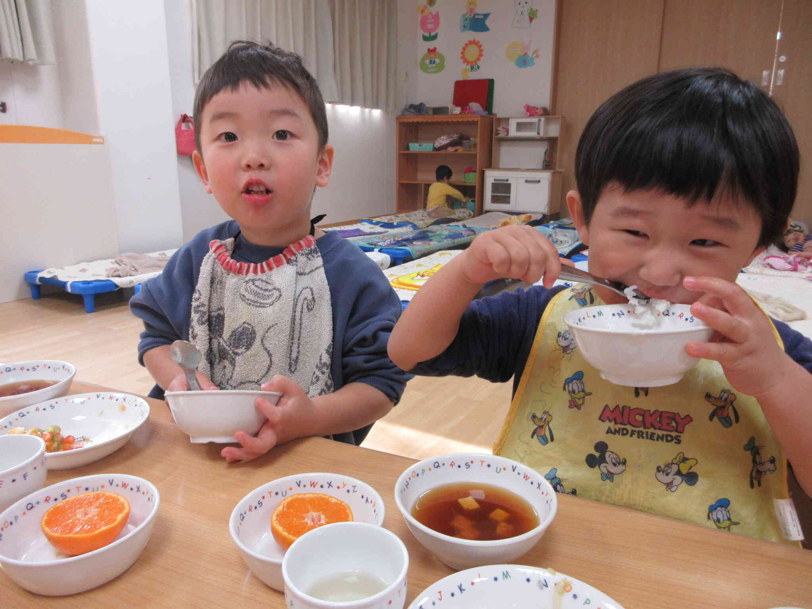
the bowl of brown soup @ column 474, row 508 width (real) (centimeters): 13
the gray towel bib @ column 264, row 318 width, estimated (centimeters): 21
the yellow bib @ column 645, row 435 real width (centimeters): 25
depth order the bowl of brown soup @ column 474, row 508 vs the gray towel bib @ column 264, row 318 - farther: gray towel bib
